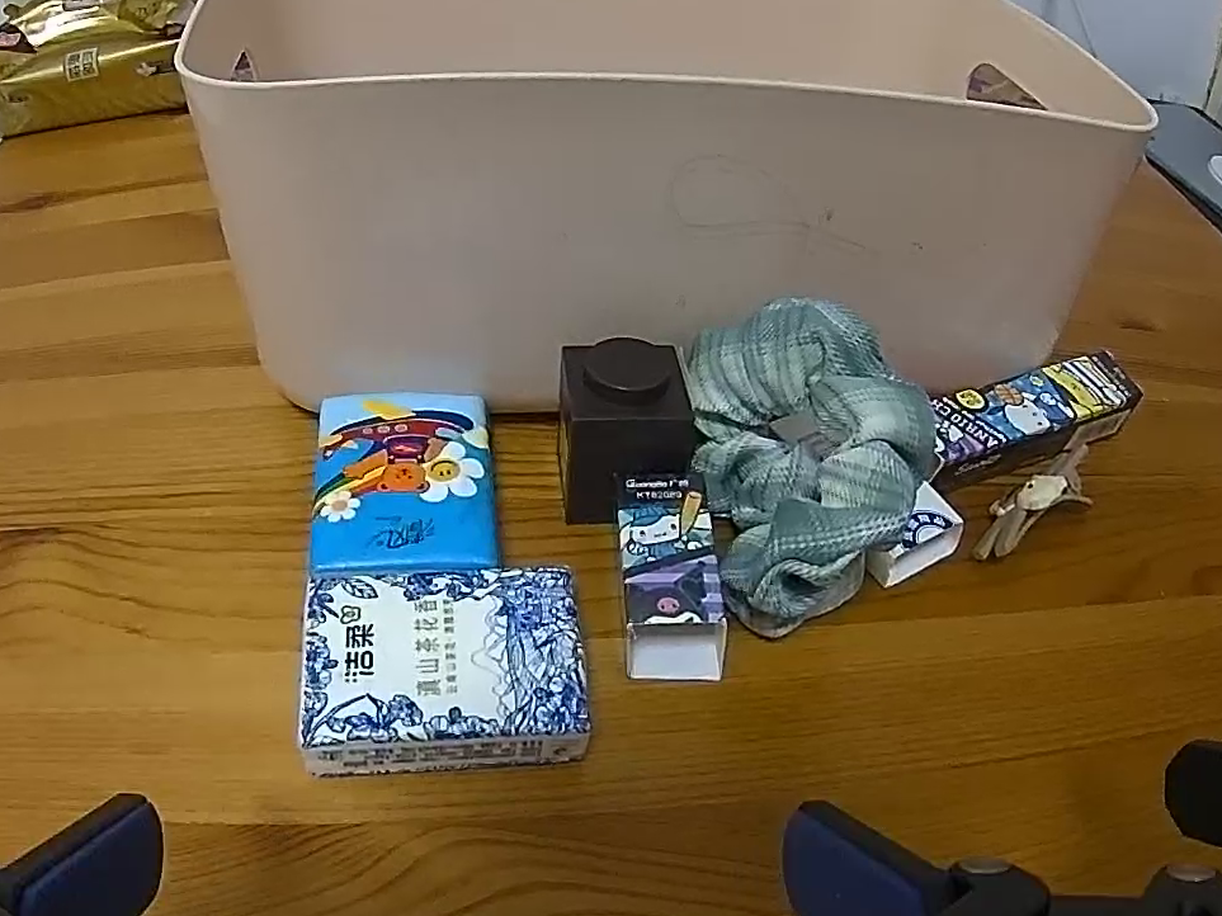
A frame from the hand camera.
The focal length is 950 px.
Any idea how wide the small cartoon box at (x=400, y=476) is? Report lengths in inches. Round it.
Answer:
2 inches
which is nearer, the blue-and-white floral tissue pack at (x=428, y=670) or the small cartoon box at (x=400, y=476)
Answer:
The blue-and-white floral tissue pack
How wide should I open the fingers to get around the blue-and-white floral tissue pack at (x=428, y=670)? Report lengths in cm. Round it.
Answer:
6 centimetres
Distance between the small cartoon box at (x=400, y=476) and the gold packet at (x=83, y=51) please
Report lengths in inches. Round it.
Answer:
15 inches
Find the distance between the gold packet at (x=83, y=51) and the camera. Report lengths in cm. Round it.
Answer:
44 centimetres
